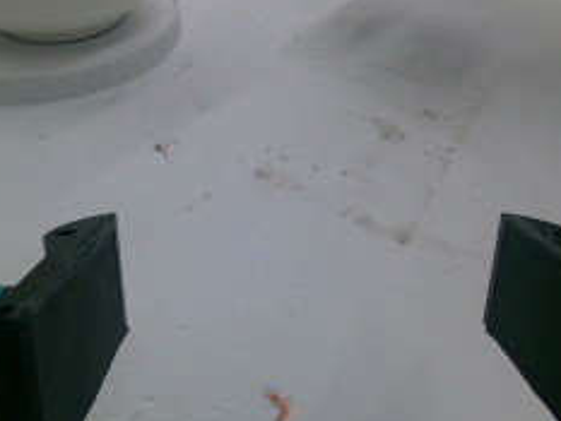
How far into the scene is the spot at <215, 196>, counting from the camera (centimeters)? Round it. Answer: approximately 23cm
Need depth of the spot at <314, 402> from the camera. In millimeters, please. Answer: approximately 165mm
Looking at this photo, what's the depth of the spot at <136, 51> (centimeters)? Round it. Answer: approximately 29cm
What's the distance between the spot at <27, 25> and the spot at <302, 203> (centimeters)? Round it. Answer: approximately 17cm
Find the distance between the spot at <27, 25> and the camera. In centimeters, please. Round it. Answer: approximately 26cm
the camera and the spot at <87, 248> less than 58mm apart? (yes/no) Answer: no
